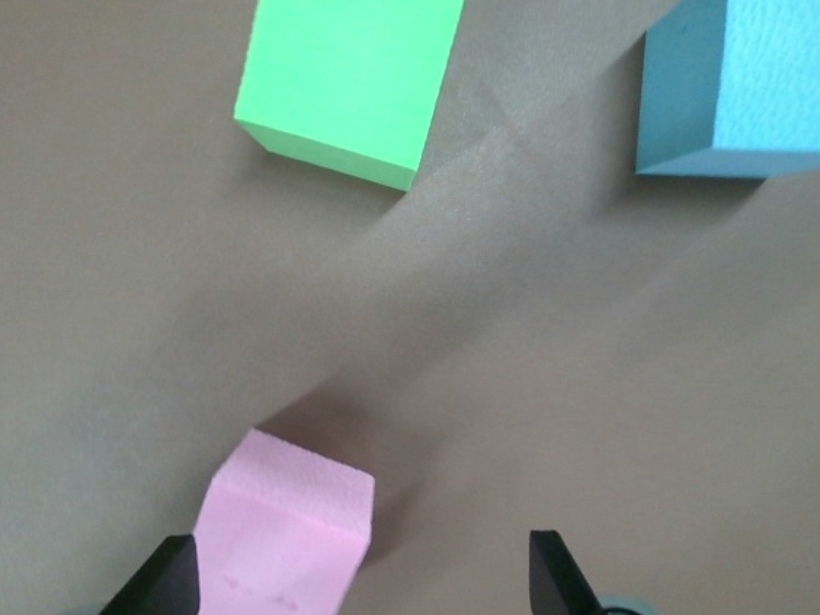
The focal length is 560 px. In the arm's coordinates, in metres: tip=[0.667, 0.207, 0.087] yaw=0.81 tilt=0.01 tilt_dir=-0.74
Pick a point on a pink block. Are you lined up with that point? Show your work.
Pink block: at (287, 561)
Going straight down, the gripper lands at: (375, 444)
Error right in the picture ≈ -0.031 m
Error up in the picture ≈ -0.024 m
Picture right, in the arm's axes = (cos(yaw), sin(yaw)) = (cos(0.81), sin(0.81)) = (0.689, 0.724)
Picture up, in the arm's axes = (-sin(yaw), cos(yaw)) = (-0.724, 0.689)
Move = error right × picture right + error up × picture up = -0.031 × (0.689, 0.724) + (-0.024) × (-0.724, 0.689) = (-0.004, -0.039) m
New position = tip + move = (0.667, 0.207) + (-0.004, -0.039) = (0.663, 0.168) m
Length of the move = √((-0.004)² + (-0.039)²) = 0.039 m
Lined up (within 0.02 m)? 0.039 ≥ 0.02, so no
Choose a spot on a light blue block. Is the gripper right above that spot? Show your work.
Light blue block: at (746, 82)
Going straight down, the gripper lands at: (375, 444)
Error right in the picture ≈ 0.124 m
Error up in the picture ≈ 0.137 m
Picture right, in the arm's axes = (cos(yaw), sin(yaw)) = (cos(0.81), sin(0.81)) = (0.689, 0.724)
Picture up, in the arm's axes = (-sin(yaw), cos(yaw)) = (-0.724, 0.689)
Move = error right × picture right + error up × picture up = 0.124 × (0.689, 0.724) + 0.137 × (-0.724, 0.689) = (-0.014, 0.184) m
New position = tip + move = (0.667, 0.207) + (-0.014, 0.184) = (0.653, 0.391) m
Length of the move = √((-0.014)² + 0.184²) = 0.185 m
Lined up (within 0.02 m)? 0.185 ≥ 0.02, so no
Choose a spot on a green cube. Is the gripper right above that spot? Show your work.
Green cube: at (348, 74)
Going straight down, the gripper lands at: (375, 444)
Error right in the picture ≈ -0.004 m
Error up in the picture ≈ 0.139 m
Picture right, in the arm's axes = (cos(yaw), sin(yaw)) = (cos(0.81), sin(0.81)) = (0.689, 0.724)
Picture up, in the arm's axes = (-sin(yaw), cos(yaw)) = (-0.724, 0.689)
Move = error right × picture right + error up × picture up = -0.004 × (0.689, 0.724) + 0.139 × (-0.724, 0.689) = (-0.103, 0.093) m
New position = tip + move = (0.667, 0.207) + (-0.103, 0.093) = (0.564, 0.300) m
Length of the move = √((-0.103)² + 0.093²) = 0.139 m
Lined up (within 0.02 m)? 0.139 ≥ 0.02, so no
